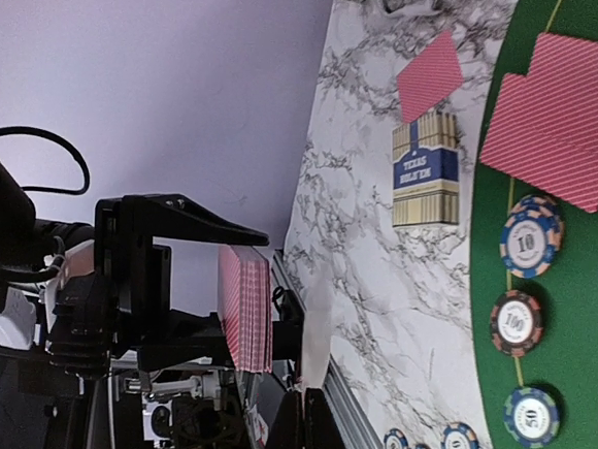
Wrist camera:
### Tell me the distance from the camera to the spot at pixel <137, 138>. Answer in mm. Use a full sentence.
From the viewpoint of this photo, the spot at pixel <137, 138> is 556 mm away.

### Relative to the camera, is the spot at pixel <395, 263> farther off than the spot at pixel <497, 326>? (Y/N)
Y

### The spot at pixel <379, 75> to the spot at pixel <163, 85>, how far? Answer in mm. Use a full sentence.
The actual distance between the spot at pixel <379, 75> and the spot at pixel <163, 85> is close to 358 mm.

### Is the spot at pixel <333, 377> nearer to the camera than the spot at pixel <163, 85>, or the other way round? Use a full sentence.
Weighing the spot at pixel <163, 85> against the spot at pixel <333, 377> for camera distance, the nearer is the spot at pixel <333, 377>.

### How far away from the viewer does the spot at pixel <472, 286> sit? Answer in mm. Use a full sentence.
The camera depth at the spot at pixel <472, 286> is 233 mm.

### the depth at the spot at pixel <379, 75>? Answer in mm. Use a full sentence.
The estimated depth of the spot at pixel <379, 75> from the camera is 373 mm.

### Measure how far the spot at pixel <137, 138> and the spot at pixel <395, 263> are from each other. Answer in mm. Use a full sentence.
Going straight from the spot at pixel <137, 138> to the spot at pixel <395, 263> covers 469 mm.

